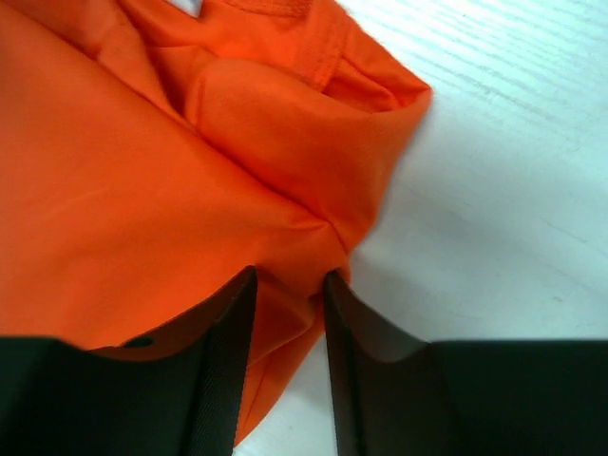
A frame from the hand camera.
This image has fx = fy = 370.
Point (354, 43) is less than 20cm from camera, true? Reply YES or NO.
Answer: YES
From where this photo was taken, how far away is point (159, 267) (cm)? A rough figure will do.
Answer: It's about 16cm away.
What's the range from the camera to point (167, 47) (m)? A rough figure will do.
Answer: Somewhere near 0.15m.
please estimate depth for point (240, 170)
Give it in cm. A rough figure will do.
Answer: Roughly 14cm.
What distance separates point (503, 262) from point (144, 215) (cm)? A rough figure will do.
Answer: Looks like 14cm.
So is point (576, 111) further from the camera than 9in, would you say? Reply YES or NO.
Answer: NO
